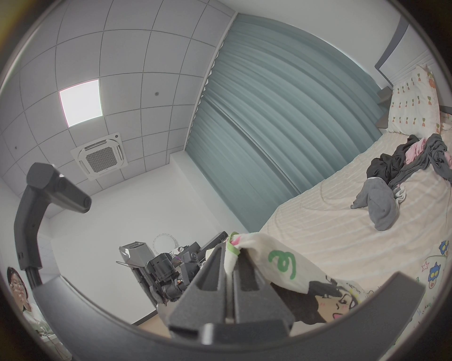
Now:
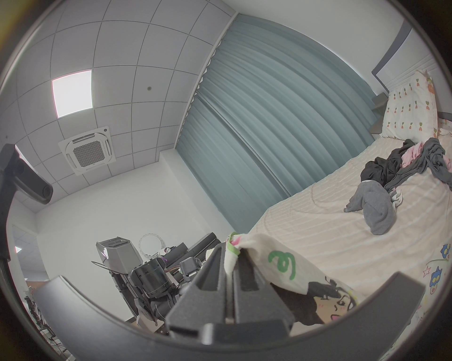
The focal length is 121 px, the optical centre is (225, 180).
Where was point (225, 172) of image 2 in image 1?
[235, 172]
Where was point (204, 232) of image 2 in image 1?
[216, 231]
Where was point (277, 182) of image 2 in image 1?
[286, 180]
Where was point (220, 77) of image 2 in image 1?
[225, 78]
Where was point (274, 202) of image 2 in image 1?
[284, 200]
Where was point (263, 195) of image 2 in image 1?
[273, 193]
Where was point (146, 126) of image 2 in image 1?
[156, 130]
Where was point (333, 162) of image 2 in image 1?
[341, 158]
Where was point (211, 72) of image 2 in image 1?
[216, 73]
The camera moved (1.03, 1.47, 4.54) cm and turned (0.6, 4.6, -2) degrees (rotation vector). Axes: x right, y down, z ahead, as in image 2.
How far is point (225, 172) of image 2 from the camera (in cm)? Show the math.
Same point in image 1: (235, 172)
Lens distortion: small
Without the rotation = (235, 172) rotated by (-0.6, -4.6, 2) degrees = (226, 173)
Parallax in x = 226 - 225 = 1 px, too small to triangulate
Depth by eye ≈ 231.8 cm
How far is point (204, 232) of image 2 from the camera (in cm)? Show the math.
Same point in image 1: (216, 231)
Lens distortion: small
Without the rotation = (216, 231) rotated by (-0.6, -4.6, 2) degrees = (204, 232)
Parallax in x = 204 - 204 = 0 px, too small to triangulate
Depth by eye ≈ 276.7 cm
